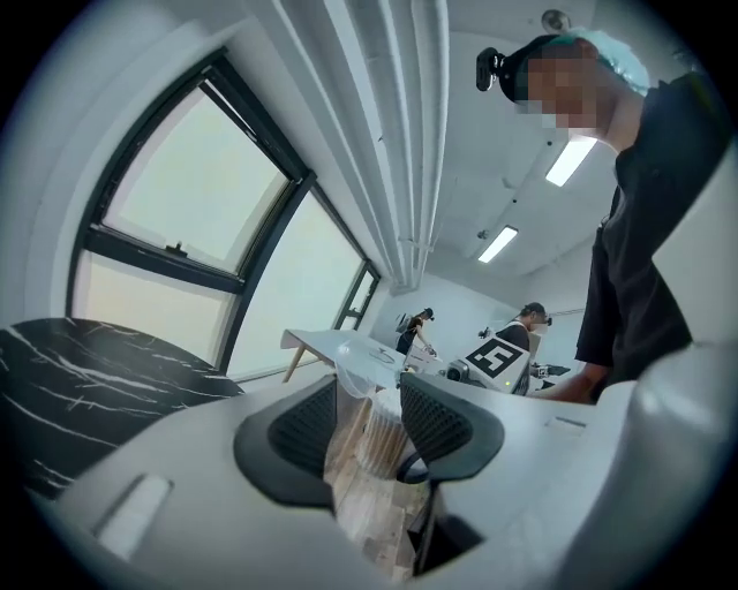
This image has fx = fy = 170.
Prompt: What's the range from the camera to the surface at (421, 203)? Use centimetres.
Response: 132.4 cm, roughly.

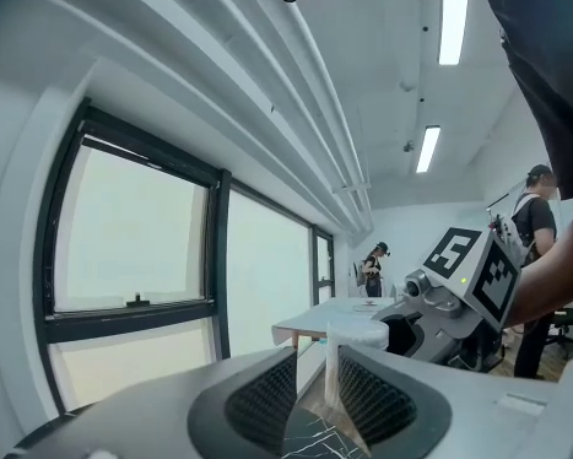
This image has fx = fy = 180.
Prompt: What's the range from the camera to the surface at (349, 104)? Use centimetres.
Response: 229.7 cm, roughly.

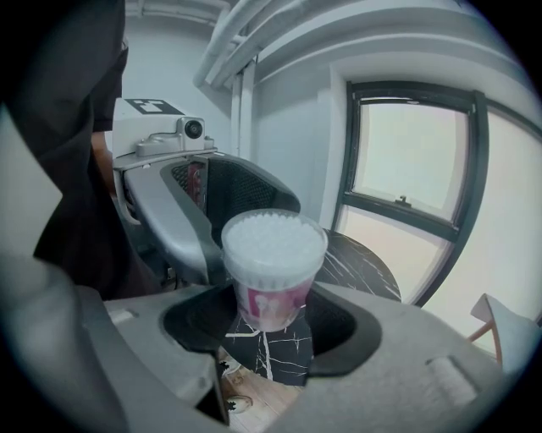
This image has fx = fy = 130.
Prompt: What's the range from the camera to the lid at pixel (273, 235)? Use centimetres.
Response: 6.8 cm, roughly.

